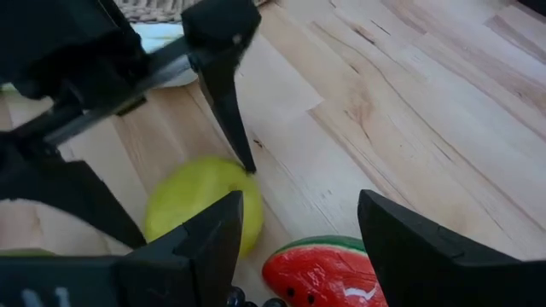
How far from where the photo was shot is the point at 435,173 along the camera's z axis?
21.7cm

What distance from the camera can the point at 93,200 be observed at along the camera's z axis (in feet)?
0.502

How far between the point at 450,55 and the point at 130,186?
31.9 cm

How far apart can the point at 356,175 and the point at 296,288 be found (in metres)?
0.097

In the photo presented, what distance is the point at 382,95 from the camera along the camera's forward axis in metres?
0.252

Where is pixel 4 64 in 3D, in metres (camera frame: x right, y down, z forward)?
(-0.091, -0.030, 0.092)

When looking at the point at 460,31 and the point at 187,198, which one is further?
the point at 460,31

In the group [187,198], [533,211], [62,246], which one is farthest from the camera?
[62,246]

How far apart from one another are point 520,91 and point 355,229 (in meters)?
0.194

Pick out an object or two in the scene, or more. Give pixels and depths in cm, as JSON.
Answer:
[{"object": "watermelon slice", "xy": [324, 273], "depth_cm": 17.1}]

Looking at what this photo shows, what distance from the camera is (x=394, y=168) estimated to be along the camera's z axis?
0.729 ft

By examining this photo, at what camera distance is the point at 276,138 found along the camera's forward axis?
0.244 meters

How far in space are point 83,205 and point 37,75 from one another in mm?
70

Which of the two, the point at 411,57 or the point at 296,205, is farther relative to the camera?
the point at 411,57

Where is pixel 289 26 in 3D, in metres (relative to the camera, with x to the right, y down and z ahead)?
(0.013, -0.139, 0.299)

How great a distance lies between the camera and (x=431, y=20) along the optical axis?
284 millimetres

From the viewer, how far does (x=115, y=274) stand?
1.45 inches

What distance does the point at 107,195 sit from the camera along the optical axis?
0.169 m
